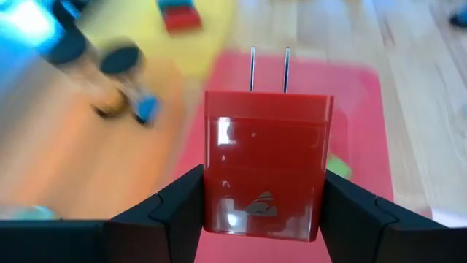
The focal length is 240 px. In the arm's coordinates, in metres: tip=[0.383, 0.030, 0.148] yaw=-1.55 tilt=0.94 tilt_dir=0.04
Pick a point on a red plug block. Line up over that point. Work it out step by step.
Red plug block: at (264, 164)
Spot straight below the gripper: (257, 175)
Offset right in the picture ≈ 0.001 m
Offset up in the picture ≈ -0.008 m (as if seen from straight overhead; perspective puts the point's pixel above the landing spot)
Picture right, in the arm's axes = (cos(yaw), sin(yaw)) = (cos(-1.55), sin(-1.55)) = (0.021, -1.000)
Picture up, in the arm's axes = (-sin(yaw), cos(yaw)) = (1.000, 0.021)
Move = offset right · picture right + offset up · picture up = 0.001 · (0.021, -1.000) + (-0.008) · (1.000, 0.021) = (-0.008, -0.001) m
New position = tip + move = (0.383, 0.030) + (-0.008, -0.001) = (0.375, 0.029) m
Length of the move = √((-0.008)² + (-0.001)²) = 0.008 m
Already lined up (within 0.02 m)? 0.008 < 0.02, so yes
